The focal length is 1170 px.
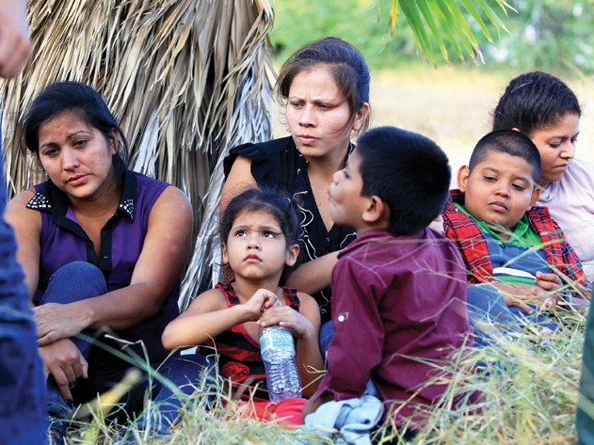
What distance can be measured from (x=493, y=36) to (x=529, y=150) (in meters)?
28.7

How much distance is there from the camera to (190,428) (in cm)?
337

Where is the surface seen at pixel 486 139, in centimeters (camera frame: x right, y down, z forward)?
(85, -37, 524)

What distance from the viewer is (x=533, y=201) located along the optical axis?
5.46 m

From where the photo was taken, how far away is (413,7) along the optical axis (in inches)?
234

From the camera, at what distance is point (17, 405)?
8.84 ft

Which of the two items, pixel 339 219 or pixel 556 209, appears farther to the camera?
pixel 556 209

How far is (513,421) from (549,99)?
8.51 feet

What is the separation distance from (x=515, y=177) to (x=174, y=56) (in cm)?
201

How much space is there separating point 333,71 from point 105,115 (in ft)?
3.29

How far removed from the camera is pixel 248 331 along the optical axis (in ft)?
14.7

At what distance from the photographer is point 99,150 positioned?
4.86 metres

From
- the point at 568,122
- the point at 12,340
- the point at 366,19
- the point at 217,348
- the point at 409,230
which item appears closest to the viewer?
the point at 12,340

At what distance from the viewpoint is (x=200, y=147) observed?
6.66 m

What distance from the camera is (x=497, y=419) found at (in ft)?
10.6

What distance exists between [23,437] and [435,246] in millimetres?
1449

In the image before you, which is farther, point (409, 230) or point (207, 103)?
point (207, 103)

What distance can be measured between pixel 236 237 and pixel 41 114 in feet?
3.25

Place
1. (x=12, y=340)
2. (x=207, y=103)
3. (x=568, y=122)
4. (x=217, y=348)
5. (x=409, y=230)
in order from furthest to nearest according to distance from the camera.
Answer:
(x=207, y=103) → (x=568, y=122) → (x=217, y=348) → (x=409, y=230) → (x=12, y=340)

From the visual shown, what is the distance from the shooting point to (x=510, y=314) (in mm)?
4141

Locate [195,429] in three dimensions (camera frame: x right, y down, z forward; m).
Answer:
(-0.29, 0.60, 3.38)

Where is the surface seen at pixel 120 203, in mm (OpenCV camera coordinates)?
(-757, -81, 5023)
